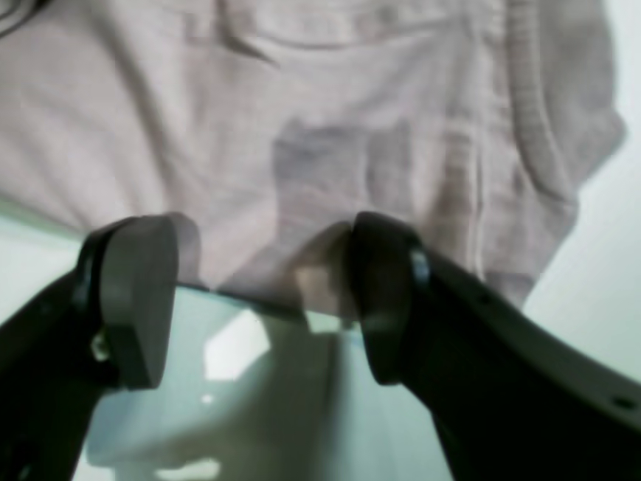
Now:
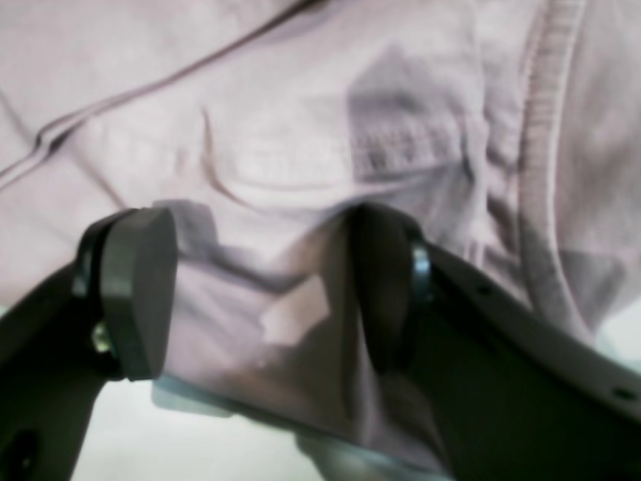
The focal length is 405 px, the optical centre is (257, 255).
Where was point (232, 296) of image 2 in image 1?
hidden
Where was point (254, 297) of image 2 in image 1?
hidden
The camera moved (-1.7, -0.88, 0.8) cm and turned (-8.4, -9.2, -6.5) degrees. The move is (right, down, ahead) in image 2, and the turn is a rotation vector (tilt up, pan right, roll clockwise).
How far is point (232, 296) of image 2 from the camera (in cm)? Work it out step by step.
Same point in image 1: hidden, so can't triangulate
Estimated depth: about 12.2 cm
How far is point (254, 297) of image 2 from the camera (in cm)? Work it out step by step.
Same point in image 1: hidden, so can't triangulate
Estimated depth: about 12.2 cm
